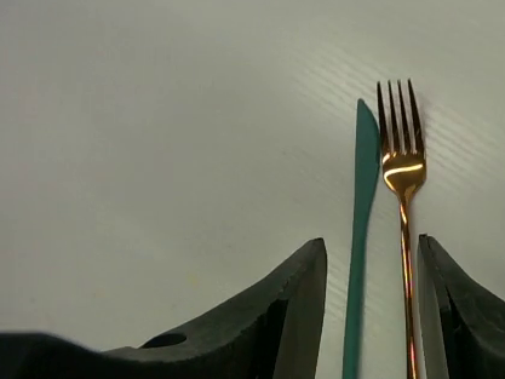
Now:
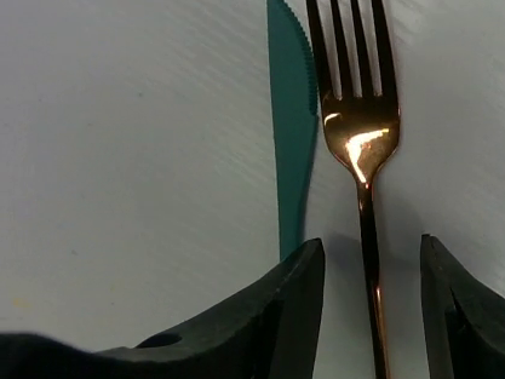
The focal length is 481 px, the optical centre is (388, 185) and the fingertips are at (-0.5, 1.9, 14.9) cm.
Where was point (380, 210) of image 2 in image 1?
[412, 221]
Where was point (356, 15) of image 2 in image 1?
[403, 111]
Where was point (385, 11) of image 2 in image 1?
[418, 109]
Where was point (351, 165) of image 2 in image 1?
[396, 190]
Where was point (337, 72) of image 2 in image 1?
[392, 141]
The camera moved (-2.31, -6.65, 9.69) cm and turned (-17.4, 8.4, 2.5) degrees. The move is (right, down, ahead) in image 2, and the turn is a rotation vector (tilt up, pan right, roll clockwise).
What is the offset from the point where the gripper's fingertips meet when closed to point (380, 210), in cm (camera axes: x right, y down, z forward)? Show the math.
Match in image 1: (412, 221)
Lens distortion: small
With the camera's turn undone = (412, 221) rotated by (17.4, -8.4, -2.5) degrees = (339, 73)
Shift in y = 73 - 210 = -137 px
Pixels from centre = 73 - 185 = -112 px
Depth = (focal length × move down - pixels from centre × move ahead) / shift = (481 × (-6.65) - (-112) × 9.69) / (-137) = (-3198.65 - (-1085.28)) / (-137) = -2113.37 / (-137) = 15.4 cm
Right of the camera = (x - centre x) × depth / focal length = (380 - 388) × 15.4 / 481 = -0.3 cm
Down from the camera = (y - centre y) × depth / focal length = (210 - 185) × 15.4 / 481 = 0.8 cm
From the fingertips = (right, down, depth) - fingertips = (-0.3, 0.8, 15.4) - (-0.5, 1.9, 14.9) = (0.2, -1.1, 0.5) cm
Would closing now pinch that exact spot? maybe
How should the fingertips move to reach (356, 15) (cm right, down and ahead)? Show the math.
Match in image 1: (403, 111)
Lens distortion: small
With the camera's turn undone = (403, 111) rotated by (17.4, -8.4, -2.5) degrees = (323, -52)
Shift in y = -52 - 15 = -67 px
Pixels from centre = -52 - 185 = -237 px
Depth = (focal length × move down - pixels from centre × move ahead) / shift = (481 × (-6.65) - (-237) × 9.69) / (-67) = (-3198.65 - (-2296.53)) / (-67) = -902.12 / (-67) = 13.5 cm
Right of the camera = (x - centre x) × depth / focal length = (356 - 388) × 13.5 / 481 = -0.9 cm
Down from the camera = (y - centre y) × depth / focal length = (15 - 185) × 13.5 / 481 = -4.8 cm
From the fingertips = (right, down, depth) - fingertips = (-0.9, -4.8, 13.5) - (-0.5, 1.9, 14.9) = (-0.4, -6.7, -1.4) cm
Would closing now pinch that exact spot? no
